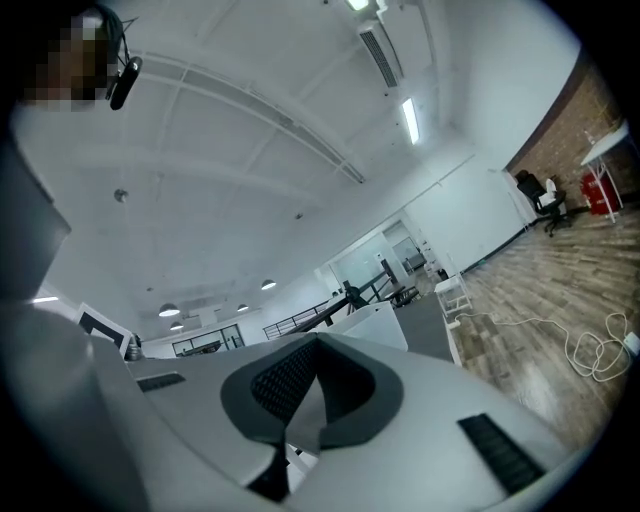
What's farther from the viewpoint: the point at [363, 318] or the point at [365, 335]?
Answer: The point at [363, 318]
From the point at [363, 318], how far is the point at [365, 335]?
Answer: 25 centimeters
